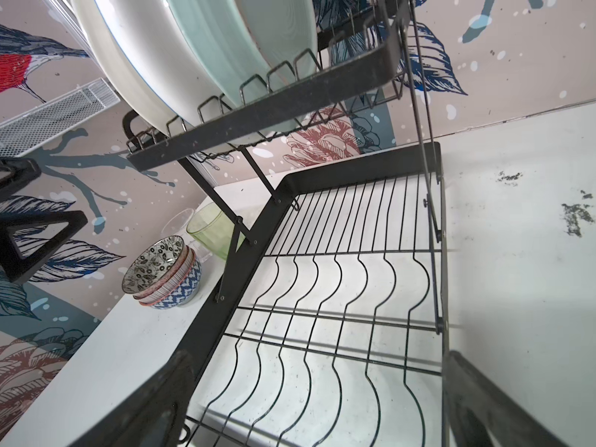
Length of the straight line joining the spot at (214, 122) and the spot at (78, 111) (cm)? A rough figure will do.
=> ~61 centimeters
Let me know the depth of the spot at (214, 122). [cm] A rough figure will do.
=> ~19 centimeters
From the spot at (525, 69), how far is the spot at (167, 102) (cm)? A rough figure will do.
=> ~53 centimeters
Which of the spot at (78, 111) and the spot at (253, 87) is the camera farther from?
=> The spot at (78, 111)
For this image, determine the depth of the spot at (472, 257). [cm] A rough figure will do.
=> ~28 centimeters
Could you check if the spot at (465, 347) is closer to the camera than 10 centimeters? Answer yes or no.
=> No
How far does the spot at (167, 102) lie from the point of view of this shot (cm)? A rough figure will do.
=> ~20 centimeters
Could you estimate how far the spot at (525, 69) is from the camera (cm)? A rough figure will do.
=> ~38 centimeters
